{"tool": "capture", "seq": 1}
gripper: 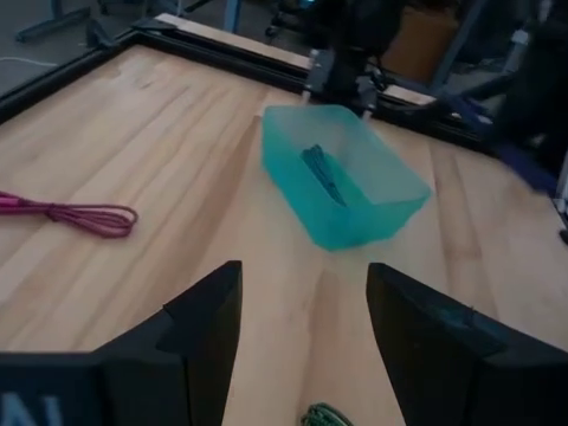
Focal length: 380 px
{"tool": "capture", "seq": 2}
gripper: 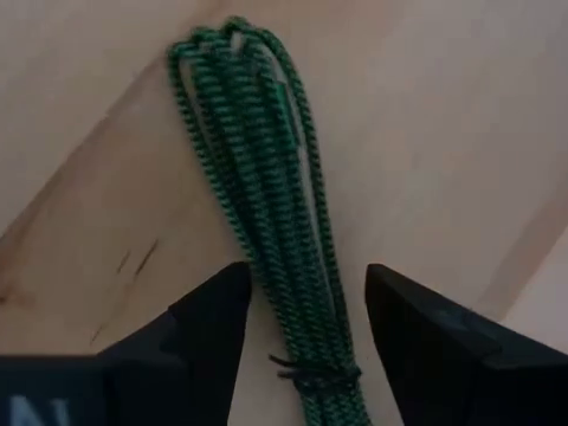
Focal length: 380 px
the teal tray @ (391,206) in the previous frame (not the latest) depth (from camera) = 38.5 cm
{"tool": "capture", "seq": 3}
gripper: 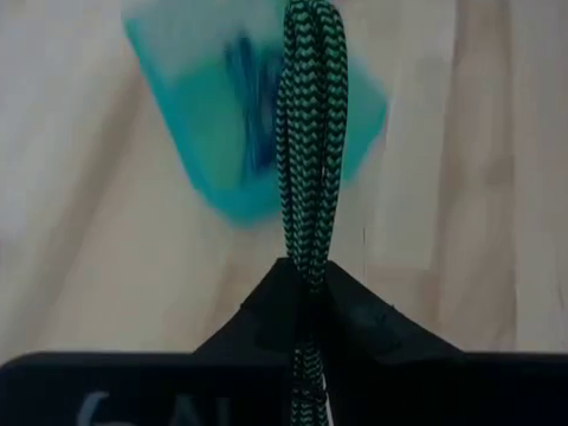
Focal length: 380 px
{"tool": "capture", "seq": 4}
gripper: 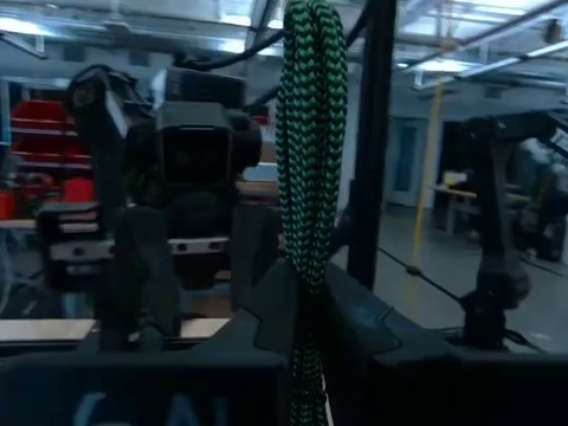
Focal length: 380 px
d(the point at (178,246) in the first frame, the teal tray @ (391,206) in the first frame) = 21.1 cm
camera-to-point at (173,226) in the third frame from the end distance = 10.6 cm
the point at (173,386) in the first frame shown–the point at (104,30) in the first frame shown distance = 69.1 cm
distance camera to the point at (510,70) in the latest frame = 498.1 cm
